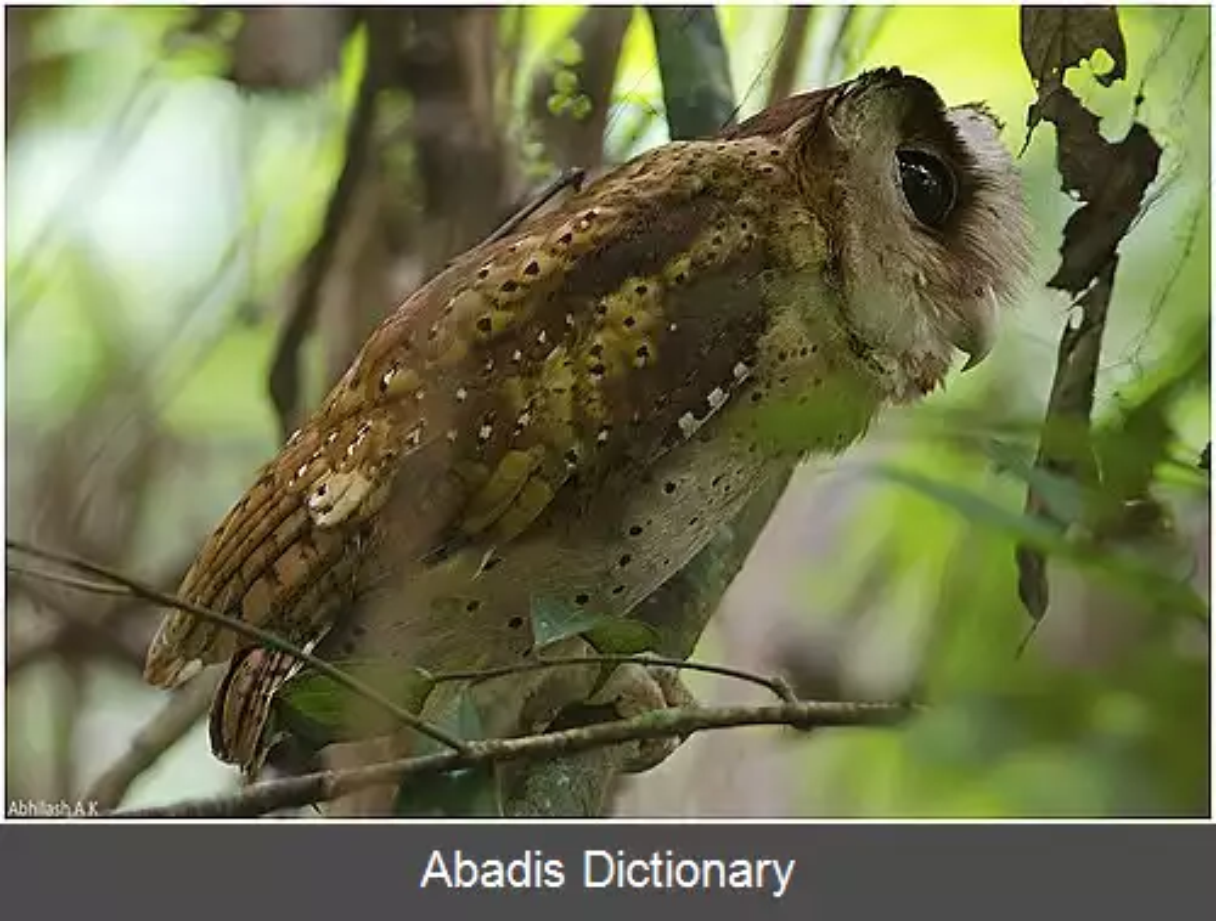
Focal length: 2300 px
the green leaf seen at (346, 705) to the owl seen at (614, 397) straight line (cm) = 10.2
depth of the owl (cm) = 57.7
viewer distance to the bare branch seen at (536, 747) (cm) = 57.1
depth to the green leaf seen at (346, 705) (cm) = 55.0
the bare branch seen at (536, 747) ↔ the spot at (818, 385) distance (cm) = 11.5
